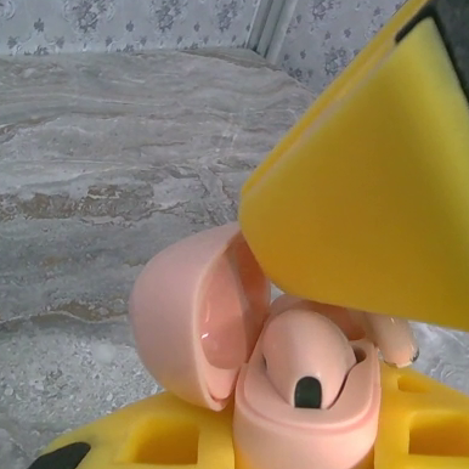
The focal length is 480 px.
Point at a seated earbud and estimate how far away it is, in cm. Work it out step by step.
Position in the image: (308, 354)
Edges: (262, 337), (344, 380)
Apparent span = √((344 - 262)² + (380 - 337)²) = 93 px
True span ≈ 1.3 cm
Depth = focal length · true span / apparent span = 480 · 1.3 / 93 = 6.7 cm
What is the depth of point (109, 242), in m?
0.323
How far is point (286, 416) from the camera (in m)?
0.059
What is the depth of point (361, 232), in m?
0.055
